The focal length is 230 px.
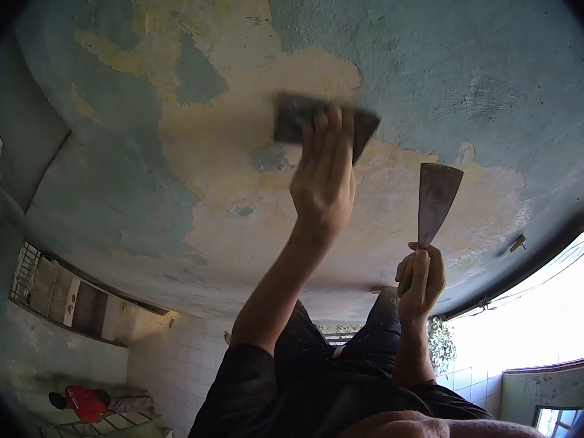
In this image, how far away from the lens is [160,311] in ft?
8.760

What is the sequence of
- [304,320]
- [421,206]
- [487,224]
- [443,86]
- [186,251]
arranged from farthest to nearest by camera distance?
[304,320]
[186,251]
[487,224]
[421,206]
[443,86]

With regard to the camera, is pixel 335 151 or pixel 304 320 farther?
pixel 304 320

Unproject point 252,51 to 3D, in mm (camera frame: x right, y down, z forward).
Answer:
(-40, -162, 171)

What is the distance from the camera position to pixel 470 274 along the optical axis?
69.7 cm

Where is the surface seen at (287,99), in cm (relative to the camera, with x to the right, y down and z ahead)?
(-0.6, -13.0, 22.0)

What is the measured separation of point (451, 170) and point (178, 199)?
448 millimetres

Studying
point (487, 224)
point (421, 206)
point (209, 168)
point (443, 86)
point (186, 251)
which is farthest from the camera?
point (186, 251)

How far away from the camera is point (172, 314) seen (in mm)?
2600

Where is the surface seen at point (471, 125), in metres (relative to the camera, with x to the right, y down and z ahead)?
(0.231, -0.120, 0.201)

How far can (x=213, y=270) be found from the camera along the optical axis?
74.3 centimetres

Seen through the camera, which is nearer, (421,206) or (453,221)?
(421,206)

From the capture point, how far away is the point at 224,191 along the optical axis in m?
0.362

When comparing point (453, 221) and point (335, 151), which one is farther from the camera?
point (453, 221)

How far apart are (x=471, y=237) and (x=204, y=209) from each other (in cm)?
63.3

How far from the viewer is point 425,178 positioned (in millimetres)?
237

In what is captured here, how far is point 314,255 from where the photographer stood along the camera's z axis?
1.013ft

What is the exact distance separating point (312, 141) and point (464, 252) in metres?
0.593

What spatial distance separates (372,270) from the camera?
66.0 centimetres

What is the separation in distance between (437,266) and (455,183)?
115 mm

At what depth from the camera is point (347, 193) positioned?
9.52 inches

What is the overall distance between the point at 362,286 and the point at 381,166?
64.3cm

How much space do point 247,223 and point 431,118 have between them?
0.370 metres
